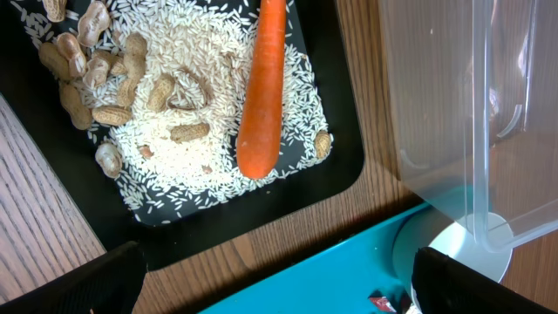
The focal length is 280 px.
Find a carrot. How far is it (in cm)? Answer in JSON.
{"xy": [261, 96], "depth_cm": 18.9}
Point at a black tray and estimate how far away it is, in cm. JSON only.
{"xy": [339, 161], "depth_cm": 23.2}
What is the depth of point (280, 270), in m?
0.257
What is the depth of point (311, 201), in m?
0.209
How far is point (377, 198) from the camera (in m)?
0.279
